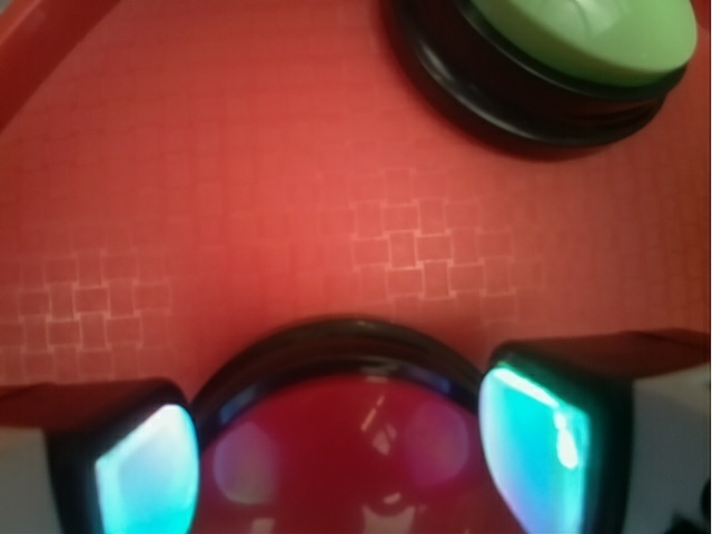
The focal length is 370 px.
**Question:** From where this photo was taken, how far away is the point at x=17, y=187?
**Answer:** That's 0.085m.

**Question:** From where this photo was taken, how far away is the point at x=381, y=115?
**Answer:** That's 0.090m.

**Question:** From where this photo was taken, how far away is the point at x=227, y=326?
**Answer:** That's 0.089m.

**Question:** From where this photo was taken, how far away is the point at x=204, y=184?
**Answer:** That's 0.087m.

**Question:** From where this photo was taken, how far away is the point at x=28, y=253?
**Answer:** That's 0.085m.

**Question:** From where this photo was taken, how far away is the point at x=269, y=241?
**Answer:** That's 0.089m.

